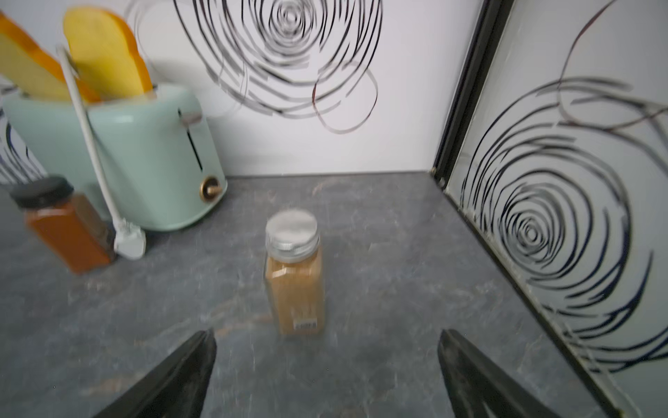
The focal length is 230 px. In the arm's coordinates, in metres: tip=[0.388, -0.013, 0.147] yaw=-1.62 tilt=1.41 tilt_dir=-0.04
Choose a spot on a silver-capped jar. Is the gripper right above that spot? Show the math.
Silver-capped jar: at (294, 275)
Where the gripper would land: below the picture
Offset right in the picture ≈ -0.029 m
Offset up in the picture ≈ 0.073 m
Picture right, in the arm's axes = (cos(yaw), sin(yaw)) = (cos(-1.62), sin(-1.62)) = (-0.049, -0.999)
Picture up, in the arm's axes = (-sin(yaw), cos(yaw)) = (0.999, -0.049)
Move = offset right × picture right + offset up × picture up = -0.029 × (-0.049, -0.999) + 0.073 × (0.999, -0.049) = (0.074, 0.025) m
Target = tip + move = (0.388, -0.013) + (0.074, 0.025) = (0.462, 0.012) m
Distance to move = √(0.074² + 0.025²) = 0.078 m
Lined up (within 0.02 m)? 0.078 ≥ 0.02, so no
